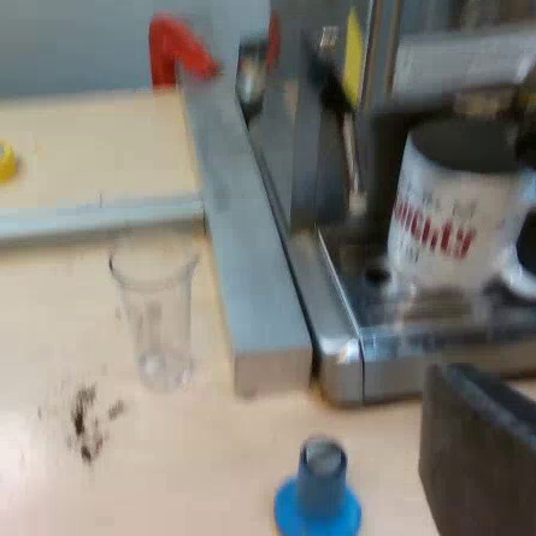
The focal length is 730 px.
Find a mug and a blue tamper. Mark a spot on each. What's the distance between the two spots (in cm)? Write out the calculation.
Mug: pixel (467, 195), depth ≈ 43.5 cm
Blue tamper: pixel (314, 505), depth ≈ 40.0 cm
Gap across the image ≈ 19.8 cm
Depth gap = 43.5 - 40.0 = 3.5 cm
Straight-line distance = √(gap across the image² + depth gap²) = √(19.8² + 3.5²) = 20.1 cm
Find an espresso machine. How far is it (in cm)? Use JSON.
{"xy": [395, 42], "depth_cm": 32.9}
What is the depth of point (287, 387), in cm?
50.0
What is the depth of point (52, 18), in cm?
89.4
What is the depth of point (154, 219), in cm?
63.0
